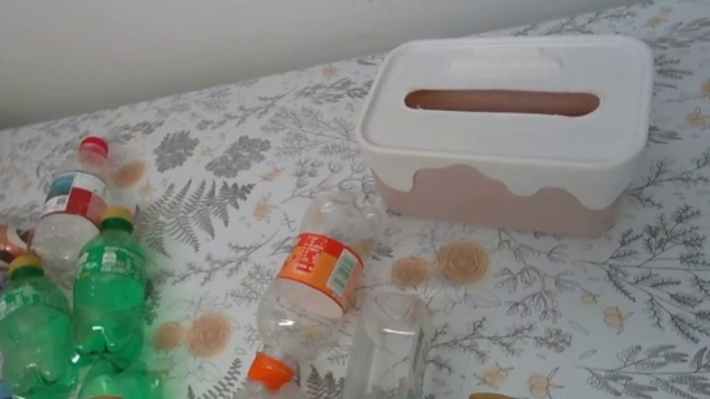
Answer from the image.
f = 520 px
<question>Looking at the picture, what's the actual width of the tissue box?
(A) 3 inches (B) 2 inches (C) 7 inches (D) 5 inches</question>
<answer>(C) 7 inches</answer>
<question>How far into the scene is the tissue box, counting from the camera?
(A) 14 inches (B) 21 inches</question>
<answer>(A) 14 inches</answer>
